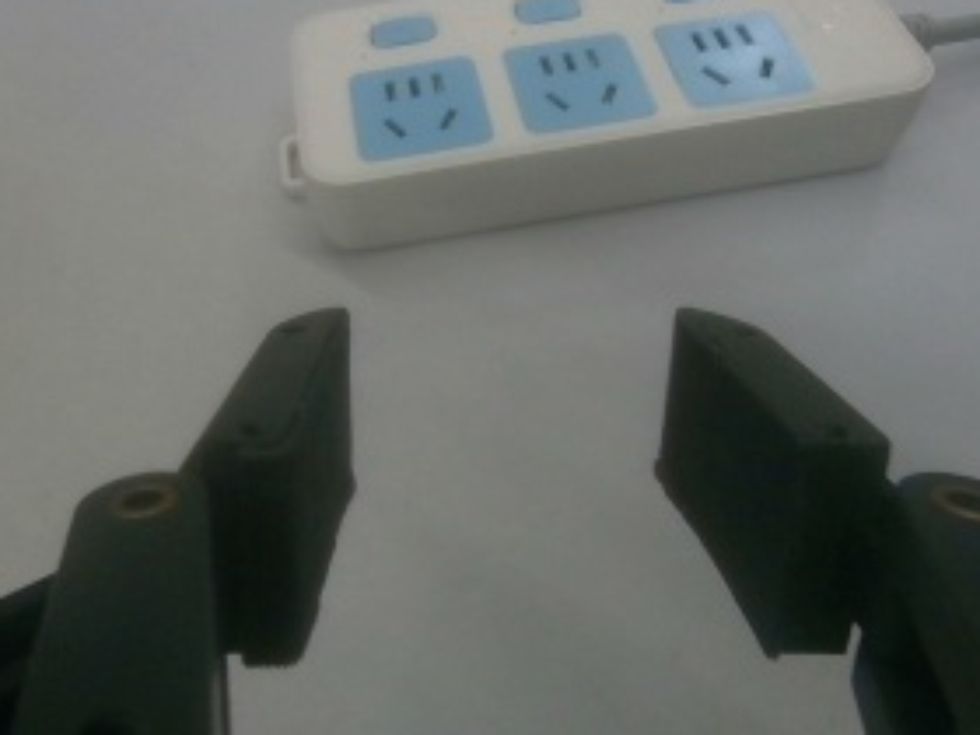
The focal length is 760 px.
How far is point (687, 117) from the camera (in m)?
0.191
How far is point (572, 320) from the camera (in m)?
0.195
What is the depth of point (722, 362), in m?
0.085
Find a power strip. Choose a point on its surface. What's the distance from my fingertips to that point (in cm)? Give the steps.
Where the fingertips would meet: pixel (503, 359), depth ≈ 11.2 cm
Power strip: pixel (512, 103), depth ≈ 19.7 cm
Forward = object depth - fingertip depth = 19.7 - 11.2 = 8.5 cm
Right of the fingertips ≈ 0.9 cm
Down from the fingertips ≈ -6.1 cm
Straight-line distance = √(forward² + right² + down²) = √(8.5² + 0.9² + (-6.1)²) = 10.5 cm
